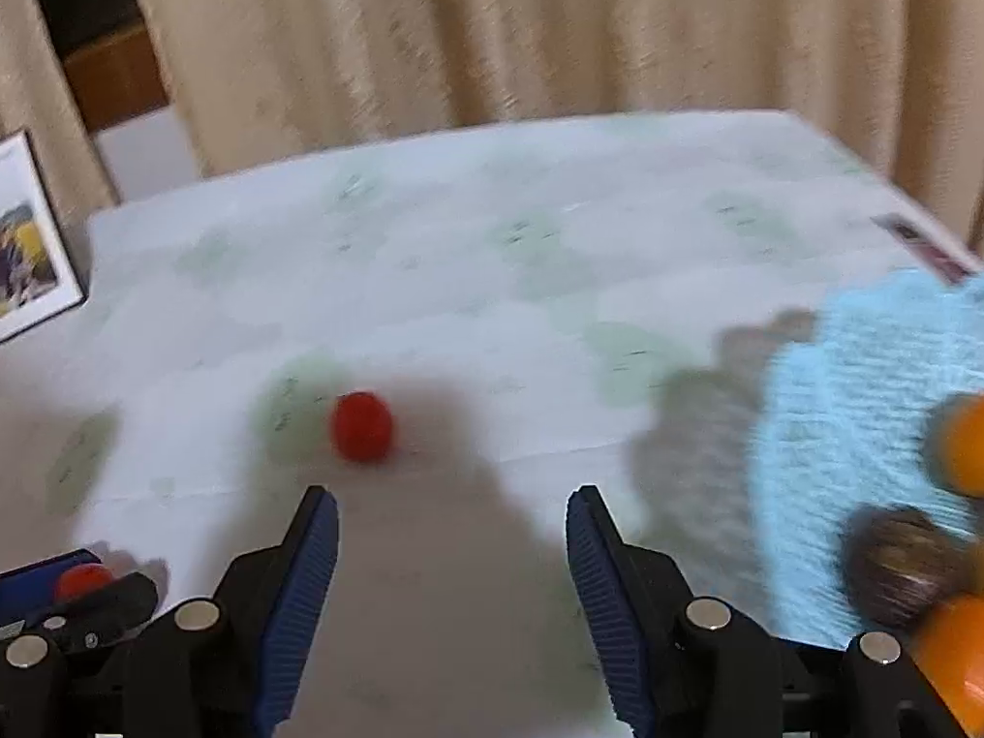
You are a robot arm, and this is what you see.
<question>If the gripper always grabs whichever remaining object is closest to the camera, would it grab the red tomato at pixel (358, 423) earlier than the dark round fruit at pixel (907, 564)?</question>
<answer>No</answer>
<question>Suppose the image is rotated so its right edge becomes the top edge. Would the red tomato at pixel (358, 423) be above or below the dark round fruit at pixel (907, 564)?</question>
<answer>Below</answer>
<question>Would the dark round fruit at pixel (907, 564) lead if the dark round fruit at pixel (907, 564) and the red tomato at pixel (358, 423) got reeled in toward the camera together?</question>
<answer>Yes</answer>
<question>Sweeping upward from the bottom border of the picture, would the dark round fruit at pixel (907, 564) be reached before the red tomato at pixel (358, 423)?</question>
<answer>Yes</answer>
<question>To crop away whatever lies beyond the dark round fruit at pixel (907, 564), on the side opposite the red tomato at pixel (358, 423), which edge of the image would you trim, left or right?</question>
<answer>Right</answer>
